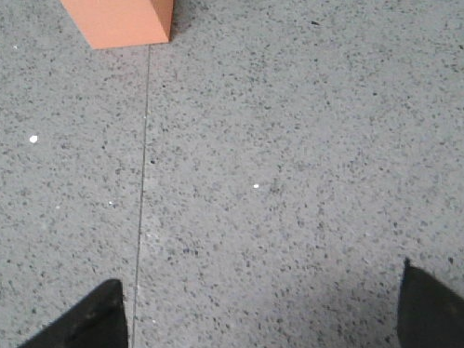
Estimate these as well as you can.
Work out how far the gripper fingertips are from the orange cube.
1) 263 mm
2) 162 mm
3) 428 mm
1
